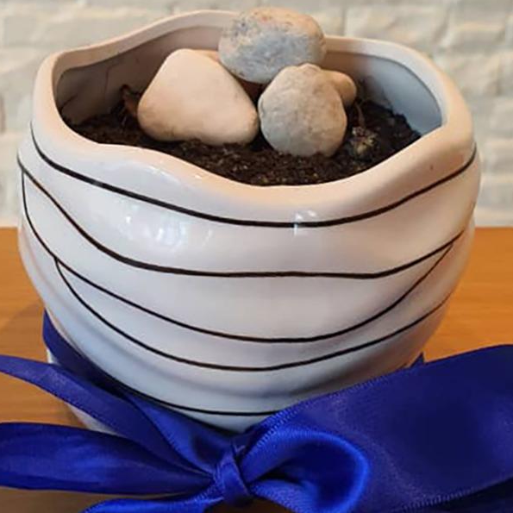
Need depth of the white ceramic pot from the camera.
0.429 m
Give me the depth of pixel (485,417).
0.457 m
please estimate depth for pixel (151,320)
0.445 m
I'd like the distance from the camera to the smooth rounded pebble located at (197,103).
0.506 m
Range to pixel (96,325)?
0.460 m
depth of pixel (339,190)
0.432 m
